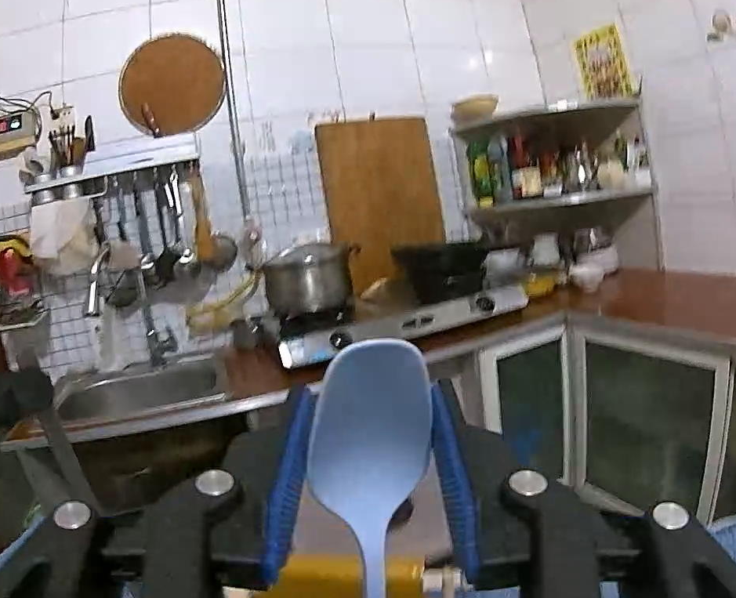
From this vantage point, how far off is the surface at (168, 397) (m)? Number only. 1.11
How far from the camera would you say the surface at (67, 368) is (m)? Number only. 1.39
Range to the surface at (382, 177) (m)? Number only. 1.67
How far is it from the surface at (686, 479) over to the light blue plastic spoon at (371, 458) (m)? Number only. 1.27
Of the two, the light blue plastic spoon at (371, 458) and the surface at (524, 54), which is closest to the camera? light blue plastic spoon at (371, 458)
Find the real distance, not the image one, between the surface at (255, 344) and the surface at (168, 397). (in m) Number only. 0.40
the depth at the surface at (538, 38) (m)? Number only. 1.83
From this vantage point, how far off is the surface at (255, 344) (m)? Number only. 1.46
